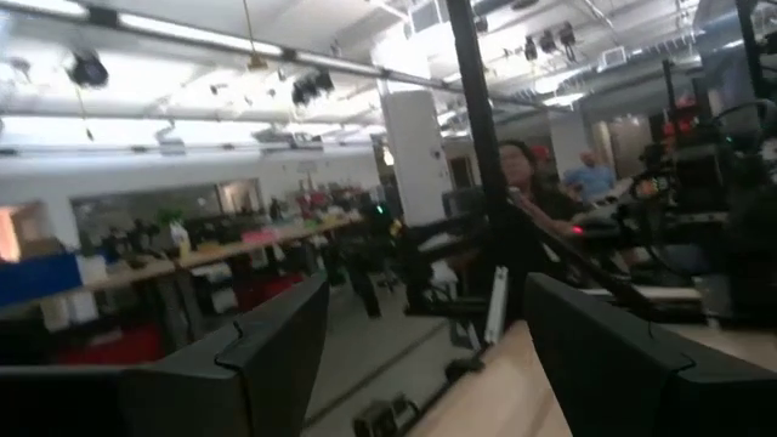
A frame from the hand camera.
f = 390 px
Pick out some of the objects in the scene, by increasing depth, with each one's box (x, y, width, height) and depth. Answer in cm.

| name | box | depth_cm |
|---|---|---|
| long wooden workbench | [409, 322, 368, 115] | 51.7 |
| blue box | [0, 254, 83, 53] | 211.9 |
| black ceiling spotlight | [68, 52, 41, 35] | 357.5 |
| white column | [373, 32, 79, 194] | 405.1 |
| black ceiling spotlight | [558, 22, 19, 40] | 451.0 |
| black ceiling spotlight | [539, 29, 18, 24] | 455.2 |
| white column | [548, 109, 47, 71] | 456.1 |
| black ceiling spotlight | [524, 36, 14, 26] | 460.9 |
| black ceiling spotlight | [302, 76, 19, 24] | 485.9 |
| black ceiling spotlight | [291, 81, 19, 25] | 489.3 |

